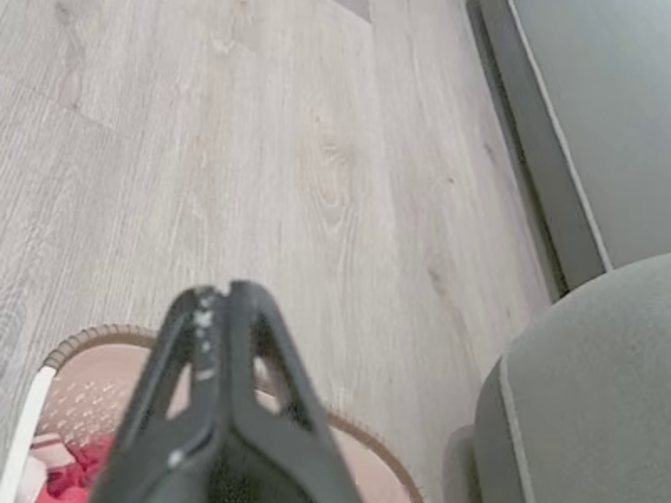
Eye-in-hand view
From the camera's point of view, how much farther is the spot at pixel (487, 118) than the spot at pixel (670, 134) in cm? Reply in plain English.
The depth of the spot at pixel (487, 118) minus the depth of the spot at pixel (670, 134) comes out to 33.9 cm.
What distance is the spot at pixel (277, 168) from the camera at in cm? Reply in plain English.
In this image, the depth of the spot at pixel (277, 168) is roughly 98.4 cm.
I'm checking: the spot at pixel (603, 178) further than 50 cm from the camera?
yes
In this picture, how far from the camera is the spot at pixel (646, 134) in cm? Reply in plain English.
The spot at pixel (646, 134) lies at roughly 116.5 cm from the camera.
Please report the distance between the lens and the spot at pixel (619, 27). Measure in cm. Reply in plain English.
The distance from the camera to the spot at pixel (619, 27) is 131.7 cm.
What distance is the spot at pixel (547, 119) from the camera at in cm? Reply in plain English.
From the viewpoint of this photo, the spot at pixel (547, 119) is 135.8 cm away.
